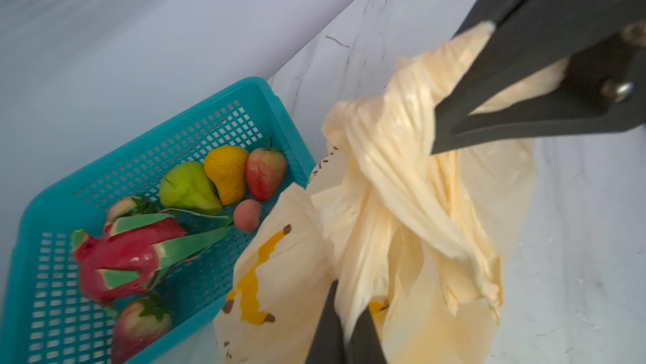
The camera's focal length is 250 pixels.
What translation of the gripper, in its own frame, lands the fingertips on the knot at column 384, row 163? 1.0 centimetres right, 5.5 centimetres up and 0.2 centimetres back, relative to the hand.
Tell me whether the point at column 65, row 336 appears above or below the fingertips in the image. The point at column 65, row 336 appears below the fingertips in the image.
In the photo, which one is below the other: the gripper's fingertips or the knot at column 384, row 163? The gripper's fingertips appear below the knot at column 384, row 163 in the photo.
